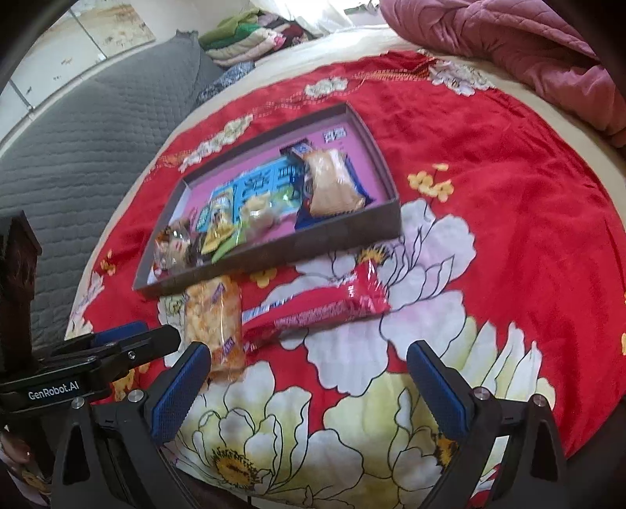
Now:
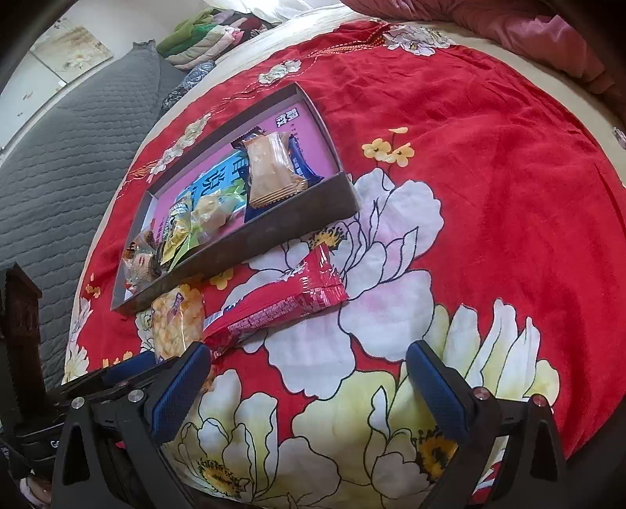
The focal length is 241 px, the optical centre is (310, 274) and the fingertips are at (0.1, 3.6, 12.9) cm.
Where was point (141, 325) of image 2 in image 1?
[165, 309]
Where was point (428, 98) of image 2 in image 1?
[467, 140]
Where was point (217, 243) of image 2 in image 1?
[267, 243]
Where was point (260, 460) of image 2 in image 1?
[287, 451]
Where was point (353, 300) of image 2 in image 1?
[394, 311]
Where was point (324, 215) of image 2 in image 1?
[370, 233]
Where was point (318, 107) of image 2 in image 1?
[370, 132]
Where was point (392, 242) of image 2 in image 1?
[431, 266]
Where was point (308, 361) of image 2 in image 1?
[346, 360]
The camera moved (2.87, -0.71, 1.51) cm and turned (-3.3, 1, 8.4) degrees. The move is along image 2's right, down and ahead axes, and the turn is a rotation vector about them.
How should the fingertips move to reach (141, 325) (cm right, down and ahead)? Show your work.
In image 1: (165, 309)
Lens distortion: too large to triangulate
Estimated depth ≈ 21.9 cm
Right of the camera ≈ -19.0 cm
Down from the camera ≈ 5.8 cm
From the fingertips = (right, down, depth) - fingertips = (-19.0, 5.8, 21.9) - (0.1, 3.6, 12.9) = (-19.1, 2.2, 9.0) cm
Would closing now pinch that exact spot? no
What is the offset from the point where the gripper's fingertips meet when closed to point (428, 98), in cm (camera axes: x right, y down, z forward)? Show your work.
In image 1: (467, 140)
Lens distortion: too large to triangulate
Estimated depth ≈ 17.4 cm
Right of the camera ≈ 12.0 cm
Down from the camera ≈ -17.8 cm
From the fingertips = (right, down, depth) - fingertips = (12.0, -17.8, 17.4) - (0.1, 3.6, 12.9) = (11.9, -21.4, 4.5) cm
Would closing now pinch that exact spot? no
